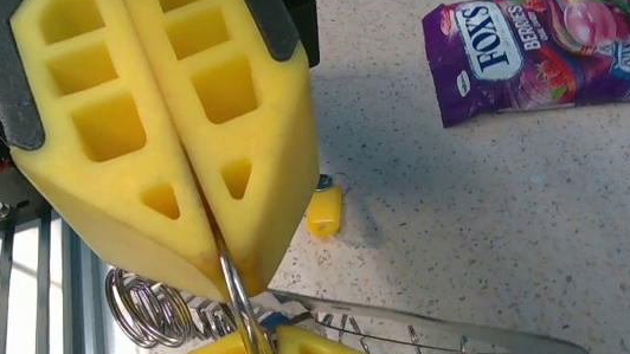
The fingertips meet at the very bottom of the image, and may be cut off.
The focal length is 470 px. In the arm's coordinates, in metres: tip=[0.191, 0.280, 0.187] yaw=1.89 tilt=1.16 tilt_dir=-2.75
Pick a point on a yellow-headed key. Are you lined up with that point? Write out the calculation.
Yellow-headed key: at (325, 210)
Going straight down, the gripper lands at: (271, 350)
Gap right in the picture ≈ 0.013 m
Gap up in the picture ≈ 0.150 m
Picture right, in the arm's axes = (cos(yaw), sin(yaw)) = (cos(1.89), sin(1.89)) = (-0.314, 0.949)
Picture up, in the arm's axes = (-sin(yaw), cos(yaw)) = (-0.949, -0.314)
Move = gap right × picture right + gap up × picture up = 0.013 × (-0.314, 0.949) + 0.150 × (-0.949, -0.314) = (-0.146, -0.035) m
New position = tip + move = (0.191, 0.280) + (-0.146, -0.035) = (0.045, 0.245) m
Distance to move = √((-0.146)² + (-0.035)²) = 0.150 m
Lined up (within 0.02 m)? 0.150 ≥ 0.02, so no
